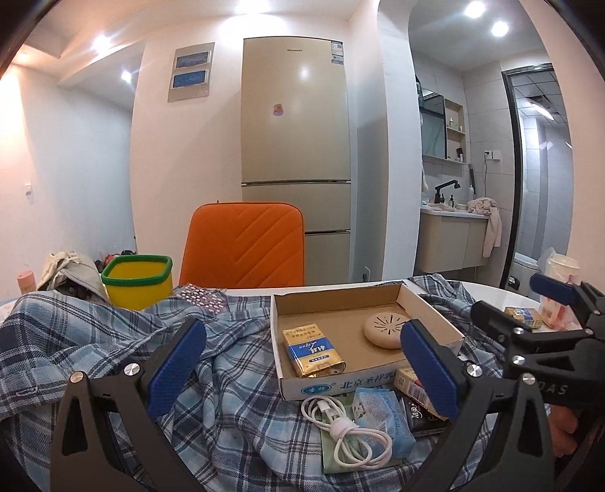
In the depth comparison of the dark packet at (422, 416) and the spot at pixel (121, 131), the closer one is the dark packet at (422, 416).
In the depth comparison of the spot at pixel (399, 89) and the spot at pixel (411, 370), the closer one is the spot at pixel (411, 370).
In the depth comparison of the spot at pixel (294, 295) and the spot at pixel (340, 409), the closer one is the spot at pixel (340, 409).
